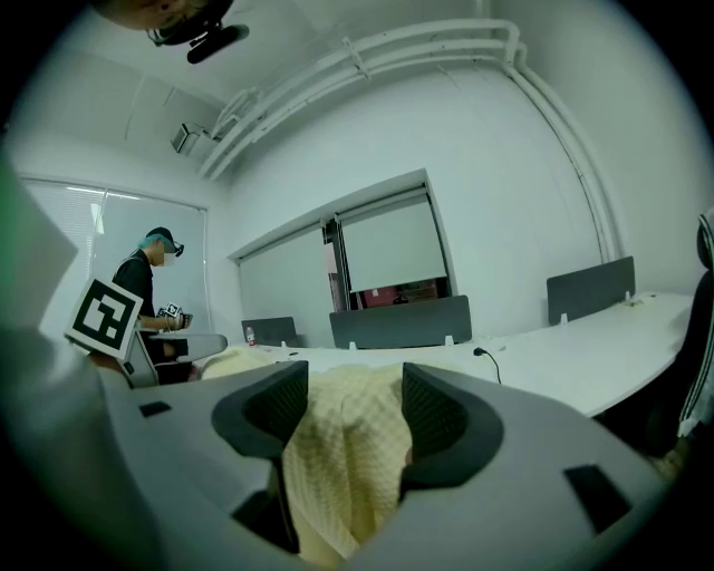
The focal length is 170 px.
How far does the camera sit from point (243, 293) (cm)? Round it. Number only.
176

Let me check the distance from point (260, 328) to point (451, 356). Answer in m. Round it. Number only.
1.45

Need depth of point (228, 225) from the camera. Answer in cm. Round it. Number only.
172

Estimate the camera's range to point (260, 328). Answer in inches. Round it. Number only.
53

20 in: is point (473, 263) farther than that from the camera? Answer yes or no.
Yes.

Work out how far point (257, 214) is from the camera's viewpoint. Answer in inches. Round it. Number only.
58

